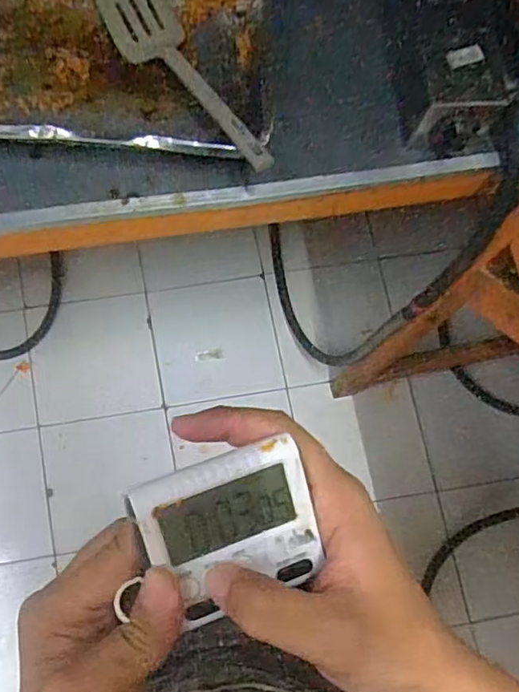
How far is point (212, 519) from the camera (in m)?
0.23
